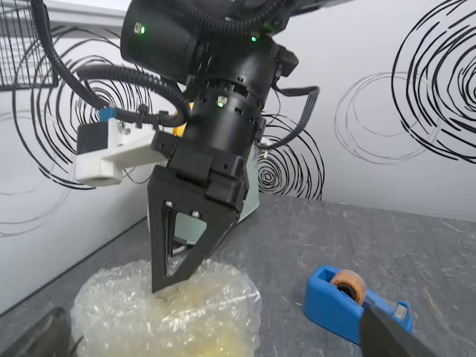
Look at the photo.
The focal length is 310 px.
Along the direction of approach, how far does the bubble wrap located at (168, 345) lie ahead of the tips? Roughly is fine. Tell me briefly.
Still 4 cm.
If I want the fingers aimed exactly at the bubble wrap, how do I shift them without going forward? Roughly is fine. Answer in a sentence.
3 cm to the left and 9 cm down should do it.
